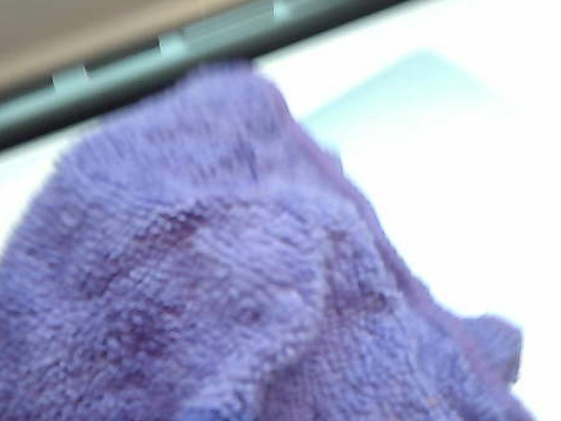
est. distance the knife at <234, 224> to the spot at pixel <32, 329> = no knife visible
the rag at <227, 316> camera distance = 111 mm
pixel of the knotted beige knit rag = knotted beige knit rag not visible
